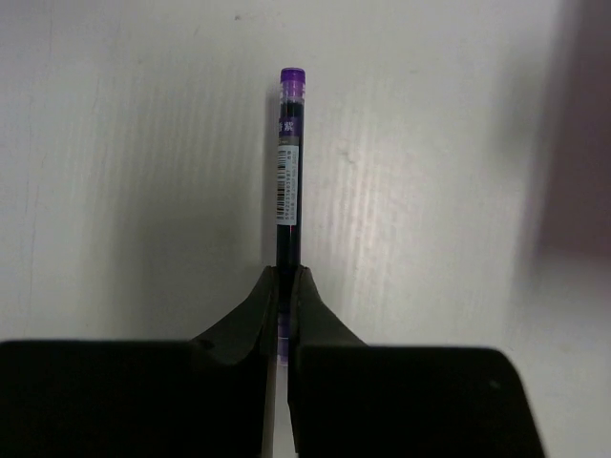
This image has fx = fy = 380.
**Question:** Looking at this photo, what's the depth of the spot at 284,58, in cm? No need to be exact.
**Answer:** The camera is 17cm from the spot at 284,58.

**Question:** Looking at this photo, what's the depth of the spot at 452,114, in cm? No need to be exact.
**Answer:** The camera is 17cm from the spot at 452,114.

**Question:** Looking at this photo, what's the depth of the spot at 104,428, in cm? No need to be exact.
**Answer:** The camera is 3cm from the spot at 104,428.

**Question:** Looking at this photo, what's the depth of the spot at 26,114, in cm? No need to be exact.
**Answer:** The camera is 16cm from the spot at 26,114.

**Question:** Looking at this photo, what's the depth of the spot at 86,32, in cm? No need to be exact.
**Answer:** The camera is 16cm from the spot at 86,32.

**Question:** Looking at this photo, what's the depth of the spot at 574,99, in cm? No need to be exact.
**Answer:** The camera is 18cm from the spot at 574,99.

